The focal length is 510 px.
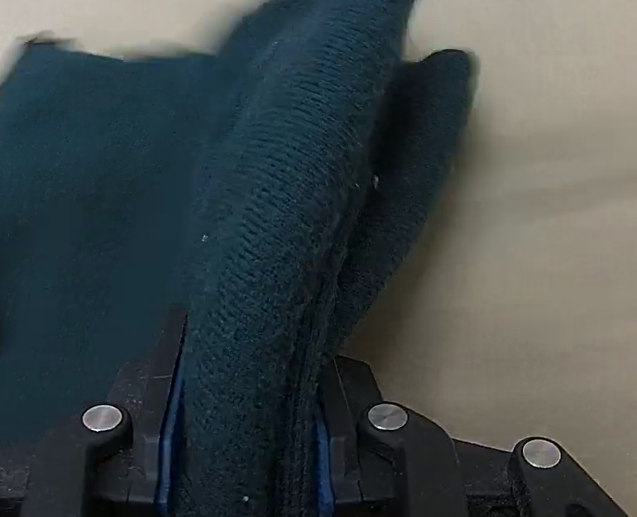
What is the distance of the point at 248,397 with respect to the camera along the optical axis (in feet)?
0.277

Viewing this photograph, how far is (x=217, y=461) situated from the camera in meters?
0.080

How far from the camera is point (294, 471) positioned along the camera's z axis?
0.084 meters

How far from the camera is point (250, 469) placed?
0.263 feet

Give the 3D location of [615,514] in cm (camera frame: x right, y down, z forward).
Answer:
(4.6, 4.0, 6.2)

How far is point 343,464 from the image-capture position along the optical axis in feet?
0.258

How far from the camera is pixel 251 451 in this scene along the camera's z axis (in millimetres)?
81

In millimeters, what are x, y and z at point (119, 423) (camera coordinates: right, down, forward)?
(-32, 29, 78)

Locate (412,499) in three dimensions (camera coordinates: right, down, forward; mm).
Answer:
(14, 35, 68)

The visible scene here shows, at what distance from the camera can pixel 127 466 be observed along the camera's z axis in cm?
7.4

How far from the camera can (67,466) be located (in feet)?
0.217

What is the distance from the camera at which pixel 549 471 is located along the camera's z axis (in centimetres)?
7.3
